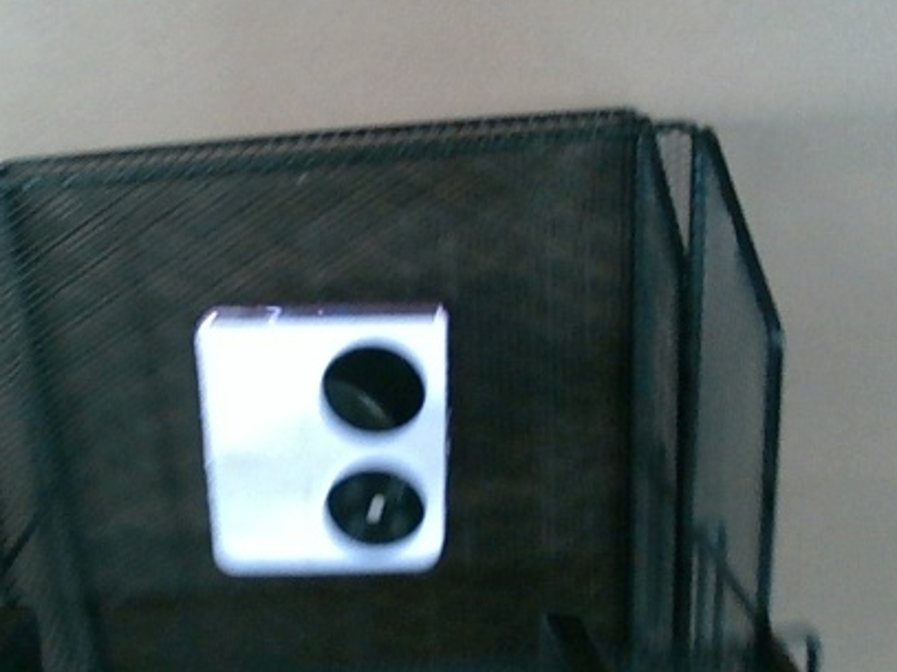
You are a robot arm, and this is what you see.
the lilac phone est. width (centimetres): 8
